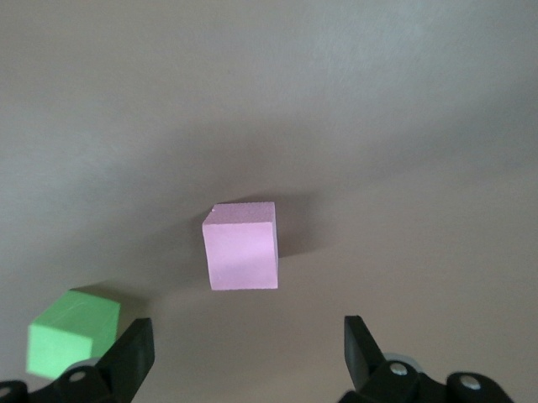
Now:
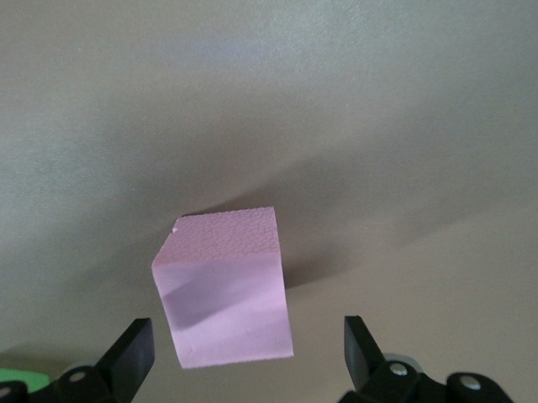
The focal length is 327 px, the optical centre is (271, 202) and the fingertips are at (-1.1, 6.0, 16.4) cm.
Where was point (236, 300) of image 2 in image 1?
[246, 249]
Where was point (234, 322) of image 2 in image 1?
[244, 263]
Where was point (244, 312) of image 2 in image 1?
[250, 257]
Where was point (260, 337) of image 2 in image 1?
[258, 273]
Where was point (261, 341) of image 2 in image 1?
[258, 276]
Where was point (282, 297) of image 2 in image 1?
[272, 249]
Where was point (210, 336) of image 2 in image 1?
[230, 270]
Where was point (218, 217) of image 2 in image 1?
[239, 205]
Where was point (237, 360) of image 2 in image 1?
[244, 288]
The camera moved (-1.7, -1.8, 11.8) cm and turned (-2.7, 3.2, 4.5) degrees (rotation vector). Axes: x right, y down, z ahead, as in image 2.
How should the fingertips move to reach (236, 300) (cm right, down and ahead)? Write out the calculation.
In image 1: (246, 249)
Lens distortion: small
Without the rotation = (246, 249) rotated by (2.7, -3.2, -4.5) degrees = (231, 236)
Parallax in y = 236 - 300 = -64 px
Pixels from centre = 236 - 202 = 34 px
Depth = (focal length * move down - pixels from centre * move ahead) / parallax = (327 * (-1.8) - 34 * 11.8) / (-64) = (-588.6 - 401.2) / (-64) = -989.8 / (-64) = 15.5 cm
Right of the camera = (x - centre x) * depth / focal length = (236 - 271) * 15.5 / 327 = -1.7 cm
Down from the camera = (y - centre y) * depth / focal length = (300 - 202) * 15.5 / 327 = 4.6 cm
From the fingertips = (right, down, depth) - fingertips = (-1.7, 4.6, 15.5) - (-1.1, 6.0, 16.4) = (-0.6, -1.4, -0.9) cm
Is that point where the fingertips would close? maybe
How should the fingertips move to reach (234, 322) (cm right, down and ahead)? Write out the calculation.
In image 1: (244, 263)
Lens distortion: small
Without the rotation = (244, 263) rotated by (2.7, -3.2, -4.5) degrees = (230, 250)
Parallax in y = 250 - 322 = -72 px
Pixels from centre = 250 - 202 = 48 px
Depth = (focal length * move down - pixels from centre * move ahead) / parallax = (327 * (-1.8) - 48 * 11.8) / (-72) = (-588.6 - 566.4) / (-72) = -1155 / (-72) = 16.0 cm
Right of the camera = (x - centre x) * depth / focal length = (234 - 271) * 16.0 / 327 = -1.8 cm
Down from the camera = (y - centre y) * depth / focal length = (322 - 202) * 16.0 / 327 = 5.9 cm
From the fingertips = (right, down, depth) - fingertips = (-1.8, 5.9, 16.0) - (-1.1, 6.0, 16.4) = (-0.7, -0.1, -0.4) cm
Is that point where the fingertips would close? yes
